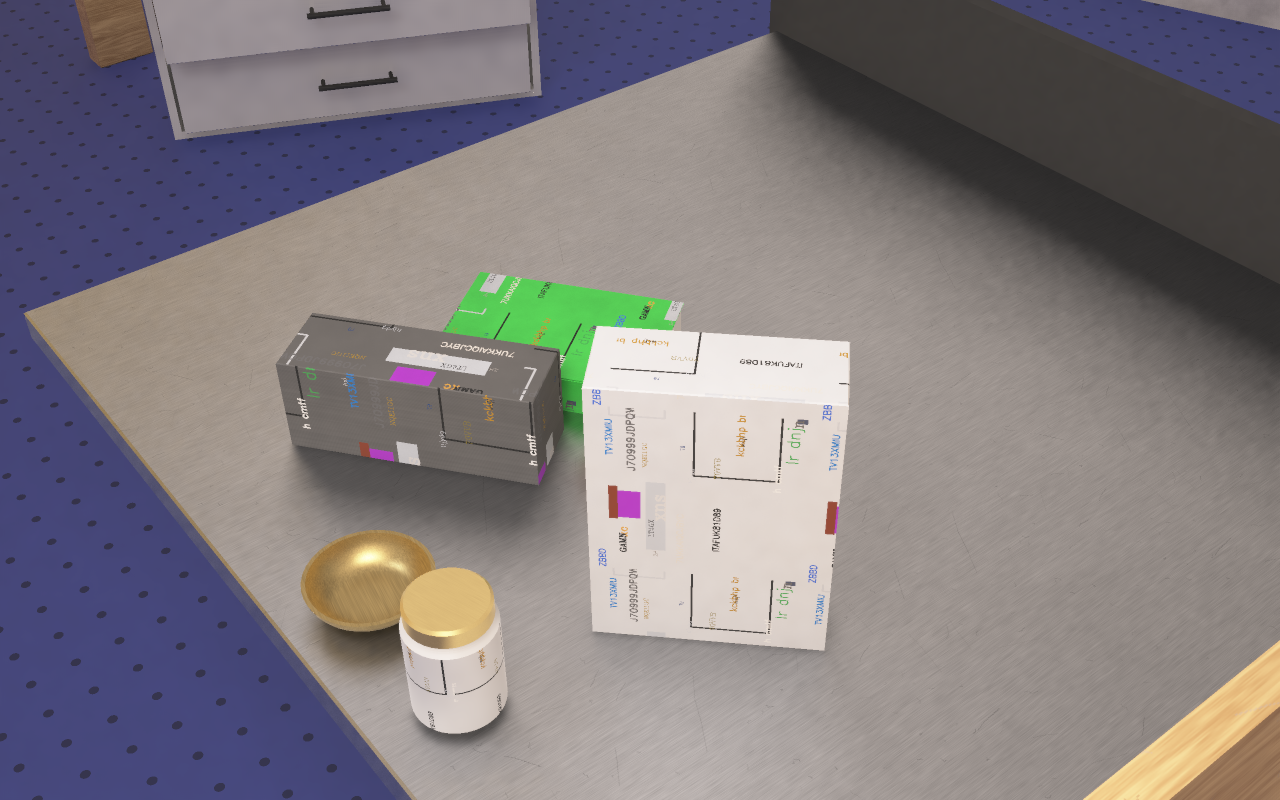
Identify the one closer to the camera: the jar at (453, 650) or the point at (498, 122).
The jar at (453, 650).
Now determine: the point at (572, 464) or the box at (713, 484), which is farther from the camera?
The point at (572, 464).
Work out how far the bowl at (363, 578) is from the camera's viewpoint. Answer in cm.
Approximately 105 centimeters.
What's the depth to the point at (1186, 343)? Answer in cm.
Approximately 126 centimeters.
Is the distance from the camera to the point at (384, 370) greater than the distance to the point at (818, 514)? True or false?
True.
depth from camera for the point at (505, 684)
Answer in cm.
Approximately 95 centimeters.
